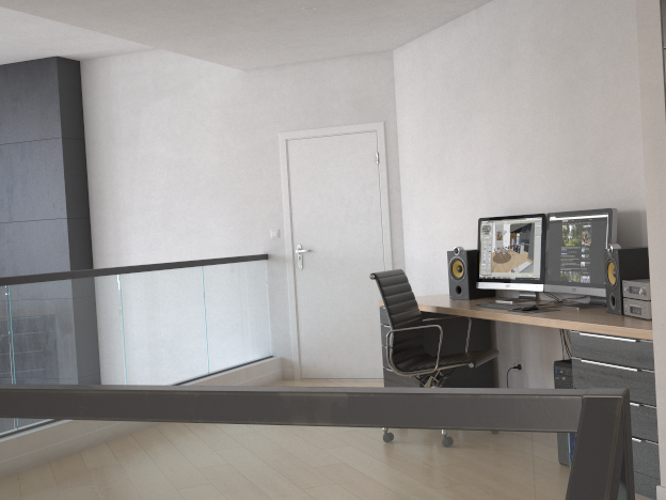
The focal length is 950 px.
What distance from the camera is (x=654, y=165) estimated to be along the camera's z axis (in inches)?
151

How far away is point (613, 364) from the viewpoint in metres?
4.18

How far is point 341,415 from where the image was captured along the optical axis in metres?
1.36

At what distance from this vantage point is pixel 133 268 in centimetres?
656

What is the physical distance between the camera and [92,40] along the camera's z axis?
26.8ft

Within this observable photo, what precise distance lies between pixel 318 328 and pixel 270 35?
2533 millimetres

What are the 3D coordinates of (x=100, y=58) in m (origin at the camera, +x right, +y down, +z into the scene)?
(-2.16, -1.78, 8.93)

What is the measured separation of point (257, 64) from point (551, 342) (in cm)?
369

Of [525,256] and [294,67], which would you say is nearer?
[525,256]

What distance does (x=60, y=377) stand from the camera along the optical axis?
589 cm

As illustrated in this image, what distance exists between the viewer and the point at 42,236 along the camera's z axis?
890cm

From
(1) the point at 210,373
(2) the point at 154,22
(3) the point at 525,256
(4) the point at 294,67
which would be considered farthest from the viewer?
(4) the point at 294,67

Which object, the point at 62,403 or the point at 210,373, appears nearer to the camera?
the point at 62,403

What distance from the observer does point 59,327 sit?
5.90 meters

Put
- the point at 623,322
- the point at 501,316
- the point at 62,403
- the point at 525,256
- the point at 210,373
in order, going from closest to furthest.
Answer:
the point at 62,403 → the point at 623,322 → the point at 501,316 → the point at 525,256 → the point at 210,373

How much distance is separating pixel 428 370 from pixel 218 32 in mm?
2921

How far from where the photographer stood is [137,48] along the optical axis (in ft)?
28.2

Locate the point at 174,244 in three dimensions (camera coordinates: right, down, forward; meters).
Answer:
(-1.43, -0.05, 8.67)

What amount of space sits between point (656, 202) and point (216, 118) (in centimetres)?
525

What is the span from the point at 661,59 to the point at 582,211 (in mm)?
1479

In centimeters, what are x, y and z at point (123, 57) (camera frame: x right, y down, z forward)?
(-193, -177, 882)

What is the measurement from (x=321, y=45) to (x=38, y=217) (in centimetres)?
331

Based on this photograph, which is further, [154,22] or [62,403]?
[154,22]
